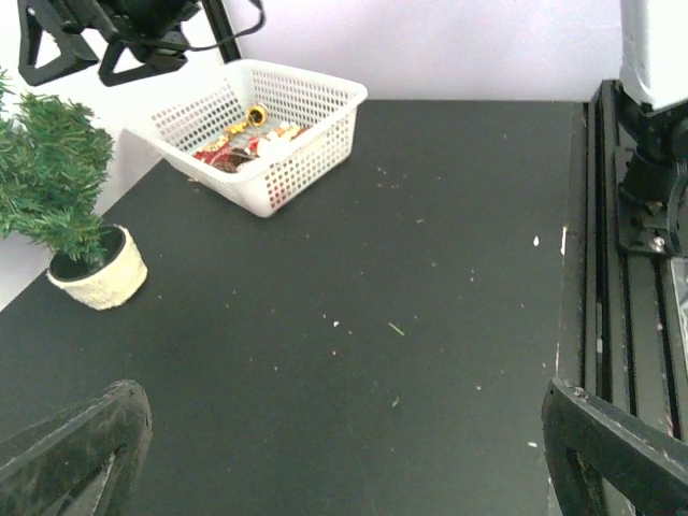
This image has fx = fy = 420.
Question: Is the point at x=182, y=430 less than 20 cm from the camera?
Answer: no

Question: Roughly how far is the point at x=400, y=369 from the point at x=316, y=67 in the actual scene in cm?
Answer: 70.7 cm

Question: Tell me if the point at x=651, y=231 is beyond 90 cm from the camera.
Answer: no

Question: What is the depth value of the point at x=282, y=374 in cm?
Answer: 43.6 cm

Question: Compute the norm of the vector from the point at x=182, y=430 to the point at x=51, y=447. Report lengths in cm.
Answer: 39.2 cm

